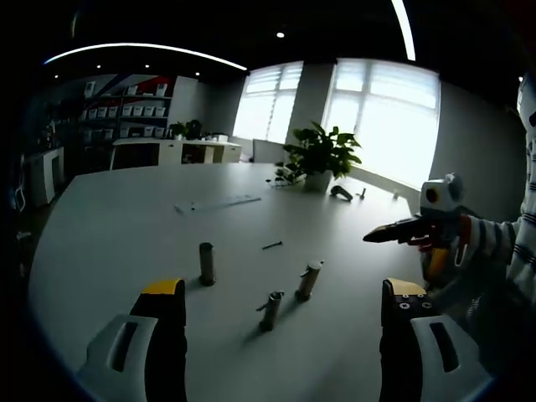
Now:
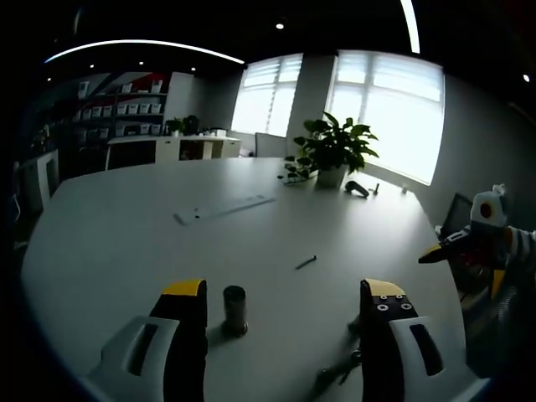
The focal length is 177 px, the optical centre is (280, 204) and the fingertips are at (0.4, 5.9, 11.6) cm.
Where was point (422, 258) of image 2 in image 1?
[367, 236]
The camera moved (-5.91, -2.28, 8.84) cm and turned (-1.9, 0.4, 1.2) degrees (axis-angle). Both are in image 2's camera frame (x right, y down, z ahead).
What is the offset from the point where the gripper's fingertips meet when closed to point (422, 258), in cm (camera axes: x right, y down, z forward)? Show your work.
Same point in image 1: (367, 236)
Lens distortion: too large to triangulate
Depth by eye ≈ 20.6 cm
Right of the camera ≈ 22.7 cm
Down from the camera ≈ 8.6 cm
From the fingertips = (right, down, depth) - fingertips = (22.7, 8.6, 20.6) - (0.4, 5.9, 11.6) = (22.3, 2.7, 9.0) cm
Would the fingertips close on that exact spot? no
